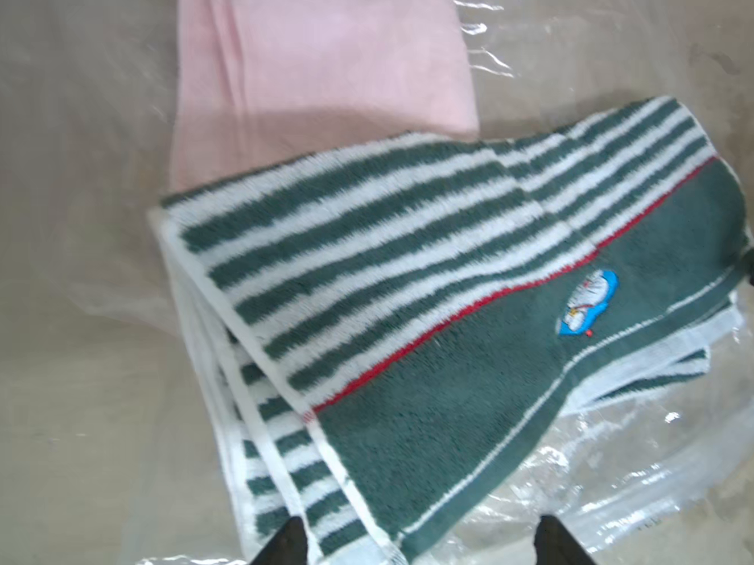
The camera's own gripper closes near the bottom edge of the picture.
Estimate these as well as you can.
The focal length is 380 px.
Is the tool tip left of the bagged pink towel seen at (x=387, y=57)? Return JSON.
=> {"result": false}
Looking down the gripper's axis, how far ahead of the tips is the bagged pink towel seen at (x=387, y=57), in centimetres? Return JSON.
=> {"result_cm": 20.1}
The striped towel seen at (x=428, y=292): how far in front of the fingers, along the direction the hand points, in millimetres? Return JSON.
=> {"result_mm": 104}
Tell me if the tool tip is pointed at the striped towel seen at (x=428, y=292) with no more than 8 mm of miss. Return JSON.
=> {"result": false}
